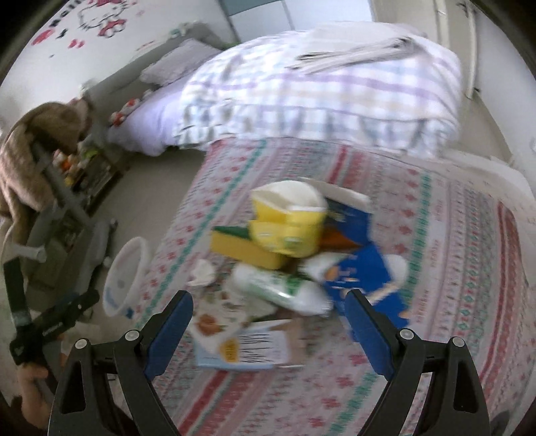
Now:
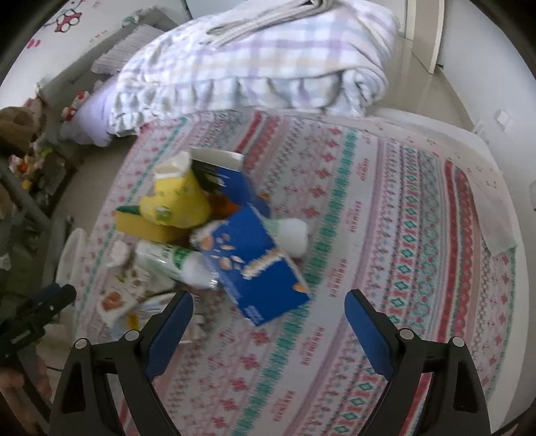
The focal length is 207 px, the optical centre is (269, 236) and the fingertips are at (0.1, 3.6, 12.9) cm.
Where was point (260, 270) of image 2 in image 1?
[378, 300]
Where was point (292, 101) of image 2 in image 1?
[379, 140]
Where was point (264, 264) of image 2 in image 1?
[381, 295]
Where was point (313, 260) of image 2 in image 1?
[404, 291]
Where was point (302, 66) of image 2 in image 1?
[392, 109]
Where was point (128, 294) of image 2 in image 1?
[224, 317]
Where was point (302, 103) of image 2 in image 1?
[388, 143]
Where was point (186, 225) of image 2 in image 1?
[302, 255]
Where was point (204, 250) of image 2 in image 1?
[327, 281]
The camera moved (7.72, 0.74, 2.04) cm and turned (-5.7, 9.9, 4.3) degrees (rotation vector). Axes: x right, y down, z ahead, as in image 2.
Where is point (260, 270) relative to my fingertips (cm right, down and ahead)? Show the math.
Match in image 1: (378, 300)
Lens distortion: too large to triangulate
Depth by eye ≈ 16.0 cm
Right of the camera = (x - centre x) · depth / focal length = (260 - 269) · 16.0 / 207 = -0.7 cm
Down from the camera = (y - centre y) · depth / focal length = (270 - 236) · 16.0 / 207 = 2.6 cm
Offset = (right, down, depth) - fingertips = (-0.7, 2.6, 16.0) - (0.1, 3.6, 12.9) = (-0.8, -1.0, 3.1) cm
If I closed now, would that point be between the fingertips? no
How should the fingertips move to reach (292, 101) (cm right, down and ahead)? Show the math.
Match in image 1: (379, 140)
Lens distortion: too large to triangulate
Depth by eye ≈ 24.7 cm
Right of the camera ≈ 3.3 cm
Down from the camera ≈ -19.1 cm
Offset = (right, down, depth) - fingertips = (3.3, -19.1, 24.7) - (0.1, 3.6, 12.9) = (3.2, -22.7, 11.8) cm
If I closed now, would that point be between the fingertips? no
